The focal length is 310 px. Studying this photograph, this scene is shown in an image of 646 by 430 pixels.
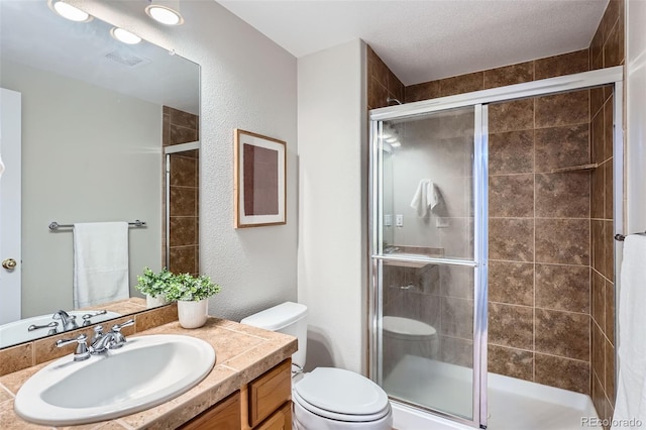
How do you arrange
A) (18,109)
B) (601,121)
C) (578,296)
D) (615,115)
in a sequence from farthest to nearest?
(578,296)
(601,121)
(615,115)
(18,109)

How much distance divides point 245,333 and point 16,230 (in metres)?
0.86

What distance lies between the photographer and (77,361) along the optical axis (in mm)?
1025

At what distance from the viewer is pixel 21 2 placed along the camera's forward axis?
1057 millimetres

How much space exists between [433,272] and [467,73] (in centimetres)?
167

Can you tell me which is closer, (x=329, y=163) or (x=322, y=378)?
(x=322, y=378)

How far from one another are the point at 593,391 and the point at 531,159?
164 centimetres

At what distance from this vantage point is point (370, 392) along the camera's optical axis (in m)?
1.58

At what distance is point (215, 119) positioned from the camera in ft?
5.43

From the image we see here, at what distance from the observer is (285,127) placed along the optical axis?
2146mm

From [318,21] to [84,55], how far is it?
119 centimetres

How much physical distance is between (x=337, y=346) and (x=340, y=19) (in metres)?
2.02

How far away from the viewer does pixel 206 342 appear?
118 centimetres

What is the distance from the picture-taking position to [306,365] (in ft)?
7.26

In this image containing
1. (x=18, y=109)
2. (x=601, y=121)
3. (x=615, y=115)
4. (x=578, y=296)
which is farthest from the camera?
(x=578, y=296)

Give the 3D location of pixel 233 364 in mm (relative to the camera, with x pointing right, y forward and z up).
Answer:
(-295, 1034, -495)

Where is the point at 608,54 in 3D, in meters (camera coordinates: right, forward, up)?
(1.52, 1.67, 0.86)

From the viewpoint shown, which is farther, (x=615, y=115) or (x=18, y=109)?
(x=615, y=115)

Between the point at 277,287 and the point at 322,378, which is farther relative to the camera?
the point at 277,287

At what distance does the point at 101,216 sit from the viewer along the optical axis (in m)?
1.24

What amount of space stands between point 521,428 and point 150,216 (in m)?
2.54

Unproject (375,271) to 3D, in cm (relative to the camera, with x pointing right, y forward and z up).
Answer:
(36, 211, -38)

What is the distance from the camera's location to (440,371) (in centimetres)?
196
